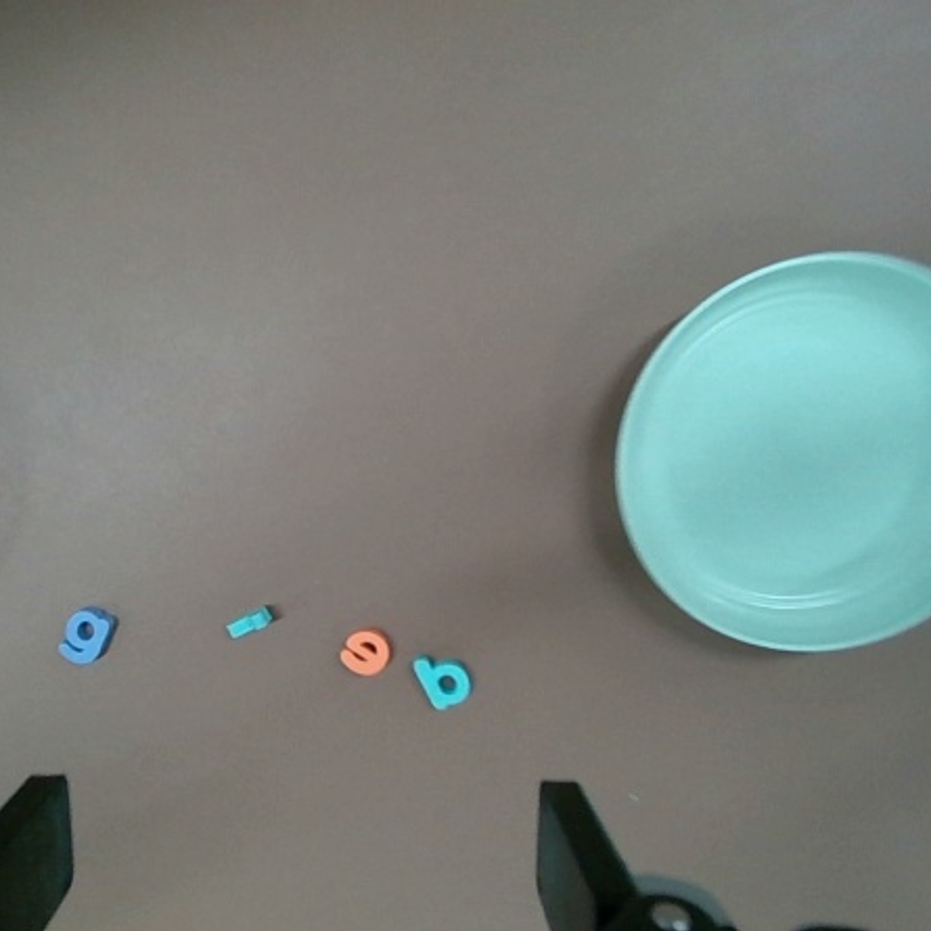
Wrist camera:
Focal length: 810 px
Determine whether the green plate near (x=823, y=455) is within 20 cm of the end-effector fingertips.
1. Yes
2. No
2. No
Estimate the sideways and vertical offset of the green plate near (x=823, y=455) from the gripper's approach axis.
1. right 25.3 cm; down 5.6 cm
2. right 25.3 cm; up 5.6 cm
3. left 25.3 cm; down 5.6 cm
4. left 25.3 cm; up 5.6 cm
2. right 25.3 cm; up 5.6 cm
